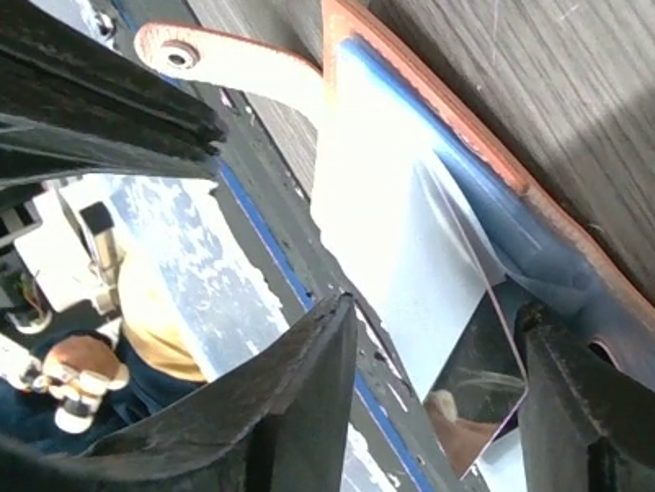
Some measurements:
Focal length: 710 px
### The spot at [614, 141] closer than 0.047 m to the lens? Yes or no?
no

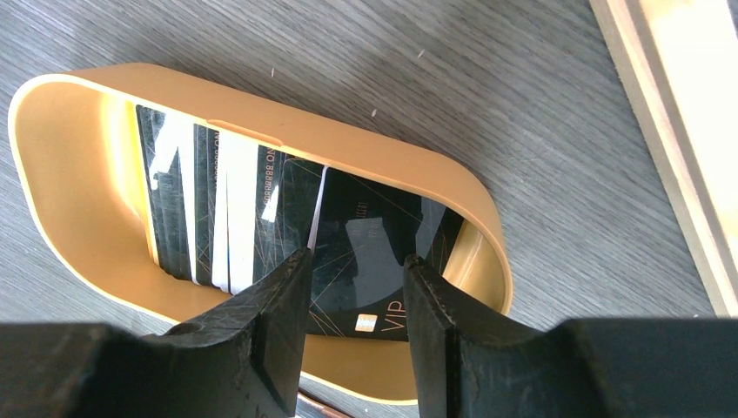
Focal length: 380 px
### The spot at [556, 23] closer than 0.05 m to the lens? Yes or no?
no

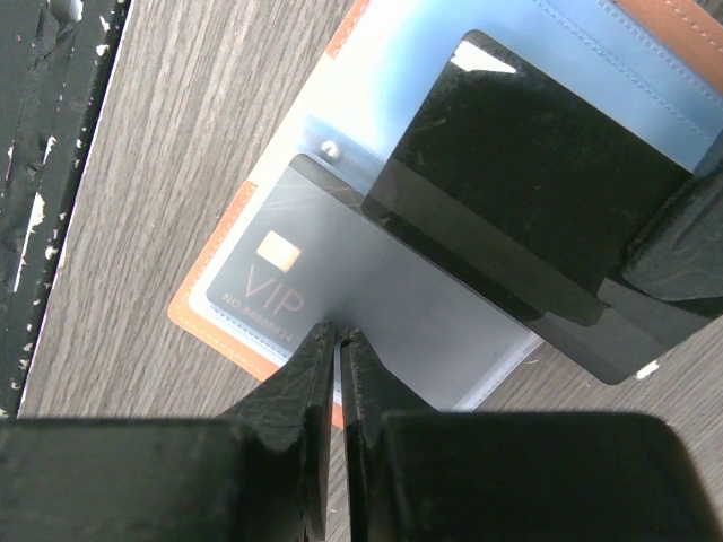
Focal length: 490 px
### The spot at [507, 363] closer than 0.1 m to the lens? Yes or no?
no

